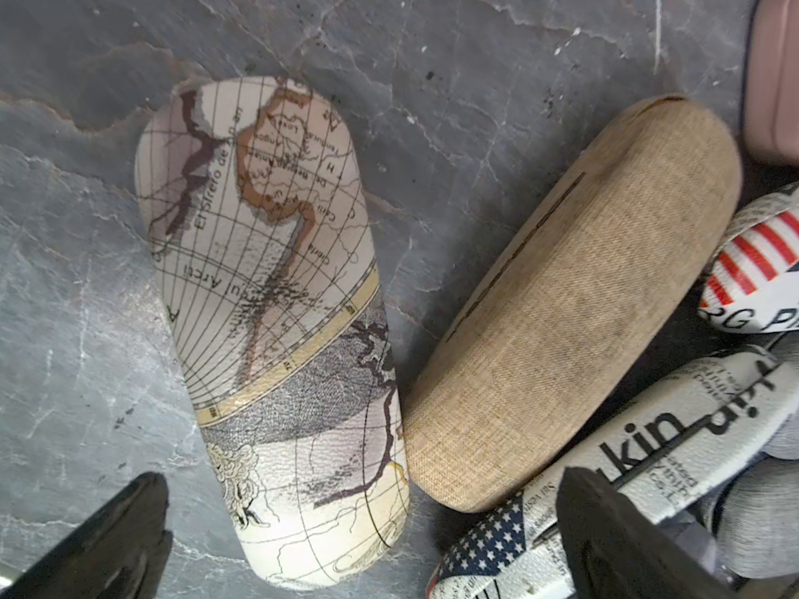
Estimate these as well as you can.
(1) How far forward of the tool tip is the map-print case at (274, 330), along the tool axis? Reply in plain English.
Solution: Ignoring sideways offset, the map-print case at (274, 330) is ahead of the fingertips along the approach axis by 3.7 centimetres.
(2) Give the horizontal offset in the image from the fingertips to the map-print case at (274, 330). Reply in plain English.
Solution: The left-right offset of the map-print case at (274, 330) with respect to the end effector is 2.6 centimetres left.
